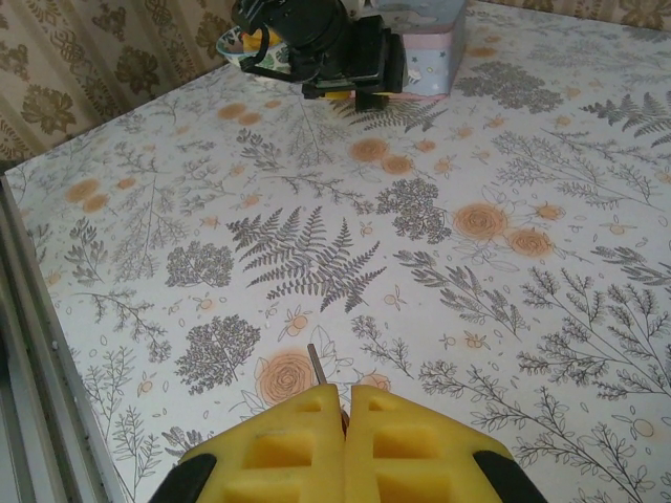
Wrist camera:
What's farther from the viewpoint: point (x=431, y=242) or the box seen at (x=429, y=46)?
The box seen at (x=429, y=46) is deeper.
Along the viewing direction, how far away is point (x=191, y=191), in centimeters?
I'd say 42.8 centimeters.
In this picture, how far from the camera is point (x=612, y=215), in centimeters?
31.3 centimeters or so.
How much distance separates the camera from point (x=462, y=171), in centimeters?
Estimated at 37.7 centimeters.
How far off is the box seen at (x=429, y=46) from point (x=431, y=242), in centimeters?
22.6 centimeters
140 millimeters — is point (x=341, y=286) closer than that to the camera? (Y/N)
N
